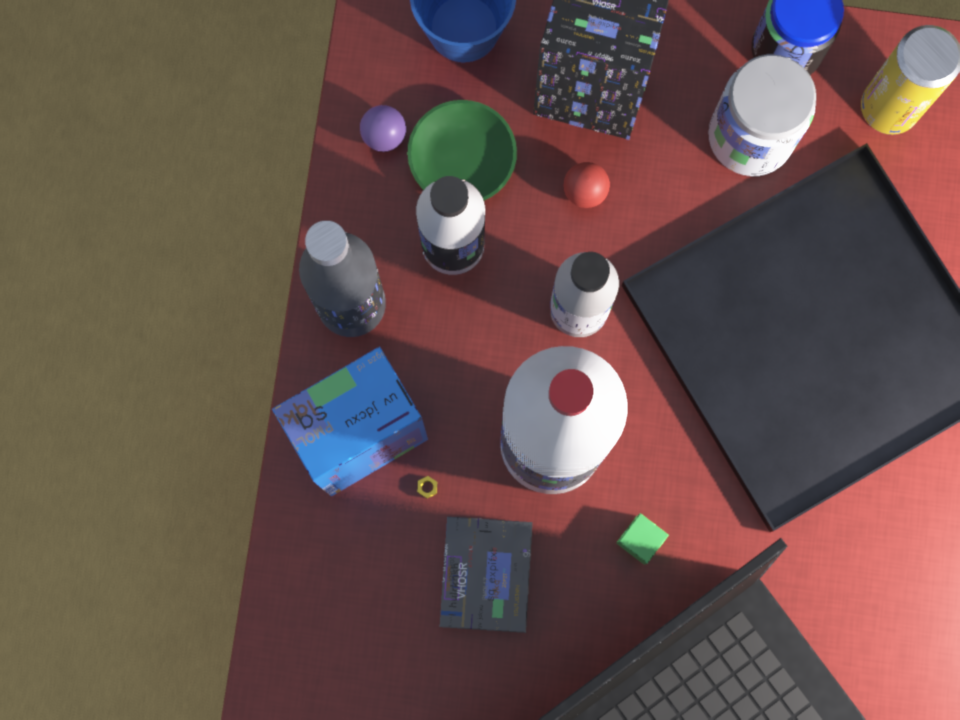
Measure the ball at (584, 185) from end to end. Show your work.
True size ≈ 3.8 cm
Endpoints: (570, 200), (602, 168)
Apparent size = √((602 - 570)² + (200 - 168)²) = 45 px
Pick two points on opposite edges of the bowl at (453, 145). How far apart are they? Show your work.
True size ≈ 9.4 cm
Endpoints: (410, 138), (515, 157)
Apparent size = √((515 - 410)² + (157 - 138)²) = 107 px
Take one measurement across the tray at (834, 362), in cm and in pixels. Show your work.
True size ≈ 25.0 cm
Endpoints: (746, 211), (892, 461)
Apparent size = √((892 - 746)² + (461 - 211)²) = 290 px
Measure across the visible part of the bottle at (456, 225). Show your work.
True size ≈ 5.3 cm
Endpoints: (418, 225), (484, 225)
Apparent size = 484 - 418 = 66 px
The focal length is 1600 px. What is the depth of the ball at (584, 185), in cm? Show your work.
Depth = focal length × true size / apparent size = 1600 × 3.8 / 45 = 135.1 cm
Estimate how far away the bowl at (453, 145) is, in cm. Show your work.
Depth = focal length × true size / apparent size = 1600 × 9.4 / 107 = 140.6 cm
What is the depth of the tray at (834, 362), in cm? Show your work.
Depth = focal length × true size / apparent size = 1600 × 25.0 / 290 = 137.9 cm
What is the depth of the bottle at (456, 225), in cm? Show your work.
Depth = focal length × true size / apparent size = 1600 × 5.3 / 66 = 128.5 cm
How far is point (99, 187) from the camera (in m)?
2.25
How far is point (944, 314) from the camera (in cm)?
139.2
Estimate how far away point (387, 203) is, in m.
1.41
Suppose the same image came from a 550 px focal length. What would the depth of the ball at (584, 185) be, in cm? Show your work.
Depth = focal length × true size / apparent size = 550 × 3.8 / 45 = 46.4 cm
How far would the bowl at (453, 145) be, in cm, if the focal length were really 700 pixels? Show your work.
Depth = focal length × true size / apparent size = 700 × 9.4 / 107 = 61.5 cm
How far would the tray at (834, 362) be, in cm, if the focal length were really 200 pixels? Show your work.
Depth = focal length × true size / apparent size = 200 × 25.0 / 290 = 17.2 cm
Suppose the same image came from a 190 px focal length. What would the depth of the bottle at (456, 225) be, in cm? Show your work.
Depth = focal length × true size / apparent size = 190 × 5.3 / 66 = 15.3 cm
